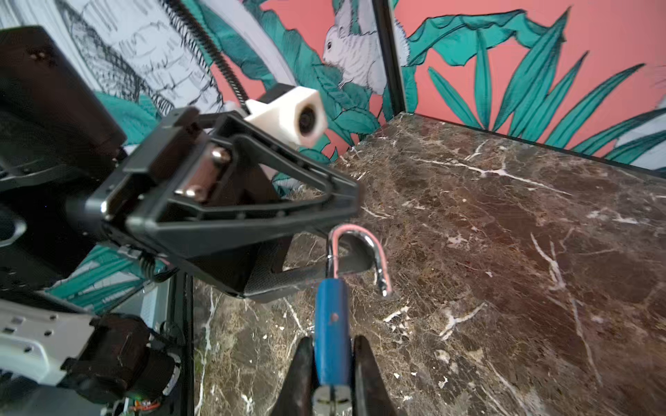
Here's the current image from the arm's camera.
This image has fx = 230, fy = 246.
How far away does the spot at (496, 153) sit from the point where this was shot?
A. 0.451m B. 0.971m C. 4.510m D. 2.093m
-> A
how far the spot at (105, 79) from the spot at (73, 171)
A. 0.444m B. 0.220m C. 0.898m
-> A
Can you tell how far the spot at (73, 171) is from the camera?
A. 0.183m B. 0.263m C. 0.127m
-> C
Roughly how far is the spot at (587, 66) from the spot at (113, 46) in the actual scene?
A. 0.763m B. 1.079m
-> A
